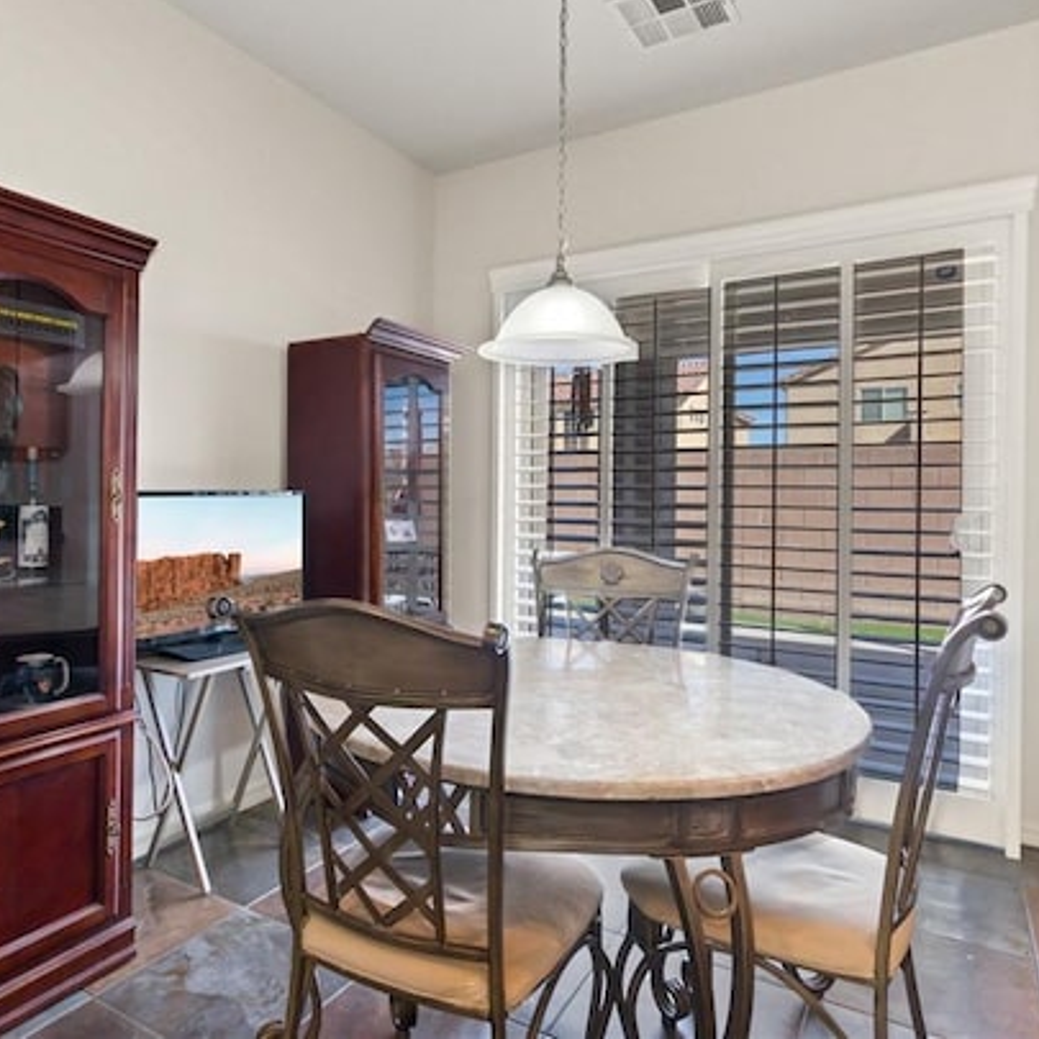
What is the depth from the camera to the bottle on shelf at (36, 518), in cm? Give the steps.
Opposite edges: (34, 447), (33, 574)
Actual size across the line of sight: about 32.6 cm
Size in pixels = sqrt((34 - 33)^2 + (574 - 447)^2) = 127 px
Focal length: about 800 px
Depth = focal length * actual size / size in pixels = 800 * 32.6 / 127 = 205.4 cm
